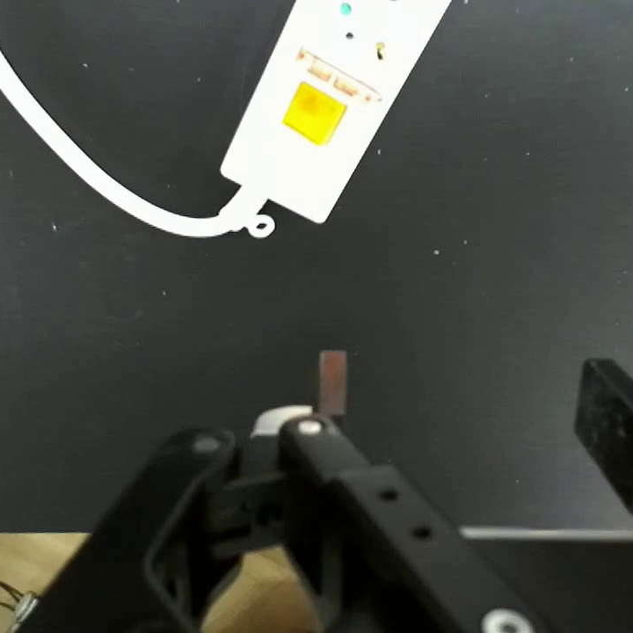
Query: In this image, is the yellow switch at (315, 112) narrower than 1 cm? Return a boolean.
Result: false
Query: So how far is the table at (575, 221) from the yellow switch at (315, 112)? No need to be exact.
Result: ~15 cm
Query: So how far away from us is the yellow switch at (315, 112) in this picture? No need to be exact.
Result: ~26 cm
